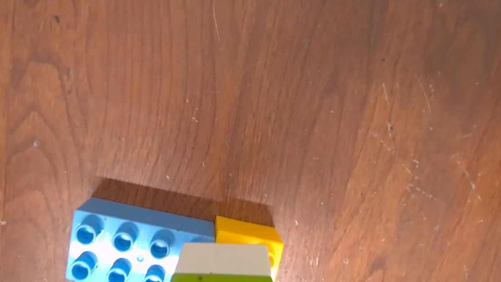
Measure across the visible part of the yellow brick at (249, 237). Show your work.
Physical size ~ 3.6 cm
Opposite edges: (216, 216), (281, 258)
Size in pixels = sqrt((281 - 216)**2 + (258 - 216)**2) = 77 px
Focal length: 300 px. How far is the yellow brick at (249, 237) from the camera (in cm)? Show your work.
Distance from the camera = focal length * physical size / size in pixels = 300 * 3.6 / 77 = 14.0 cm
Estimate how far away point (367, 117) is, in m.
0.151
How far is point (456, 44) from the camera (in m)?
0.149
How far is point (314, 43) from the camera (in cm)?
14.4
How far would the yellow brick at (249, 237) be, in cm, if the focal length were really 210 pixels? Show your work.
Distance from the camera = focal length * physical size / size in pixels = 210 * 3.6 / 77 = 9.8 cm
